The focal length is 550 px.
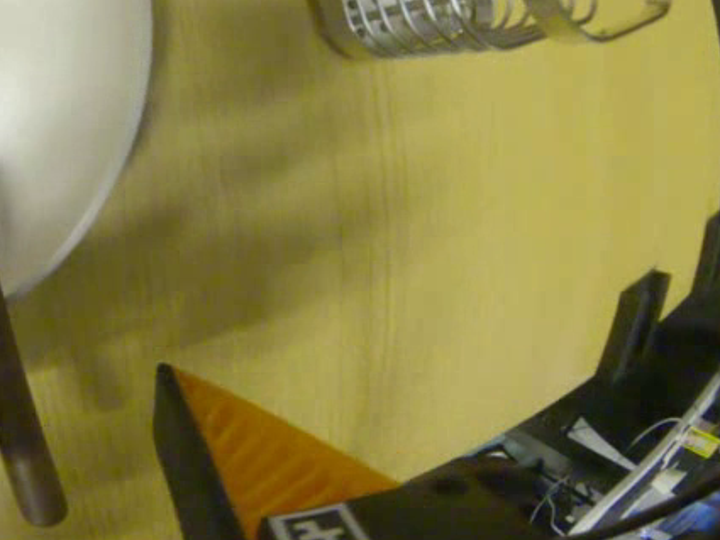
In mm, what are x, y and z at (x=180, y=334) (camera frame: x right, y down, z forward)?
(-62, 27, 192)

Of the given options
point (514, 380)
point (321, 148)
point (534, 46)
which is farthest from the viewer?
point (514, 380)

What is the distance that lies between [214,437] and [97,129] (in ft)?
0.325

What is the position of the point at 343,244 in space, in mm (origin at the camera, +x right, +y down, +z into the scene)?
(-7, -11, 215)

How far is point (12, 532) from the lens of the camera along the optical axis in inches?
7.36

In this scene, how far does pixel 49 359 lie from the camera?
170 millimetres

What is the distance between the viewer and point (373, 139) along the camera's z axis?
0.210 meters

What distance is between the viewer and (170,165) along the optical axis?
171 millimetres

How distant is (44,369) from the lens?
0.559 feet

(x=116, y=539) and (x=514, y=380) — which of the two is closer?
(x=116, y=539)

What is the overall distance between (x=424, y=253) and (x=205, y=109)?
0.116 metres

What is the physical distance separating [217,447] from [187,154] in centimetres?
11.1

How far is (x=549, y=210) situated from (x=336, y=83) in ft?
0.481

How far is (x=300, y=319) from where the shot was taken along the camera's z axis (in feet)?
0.707

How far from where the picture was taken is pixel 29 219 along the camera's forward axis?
0.441 ft

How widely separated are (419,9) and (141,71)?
84 mm

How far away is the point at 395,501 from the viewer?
3.46 inches

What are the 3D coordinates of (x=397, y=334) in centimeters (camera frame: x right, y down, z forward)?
(1.8, 3.2, 24.5)

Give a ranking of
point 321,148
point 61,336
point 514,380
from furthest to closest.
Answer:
point 514,380, point 321,148, point 61,336

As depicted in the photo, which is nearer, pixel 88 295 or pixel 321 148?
pixel 88 295

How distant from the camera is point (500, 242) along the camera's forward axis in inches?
10.43

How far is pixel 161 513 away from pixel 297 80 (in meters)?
0.212

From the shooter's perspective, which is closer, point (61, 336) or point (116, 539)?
point (61, 336)
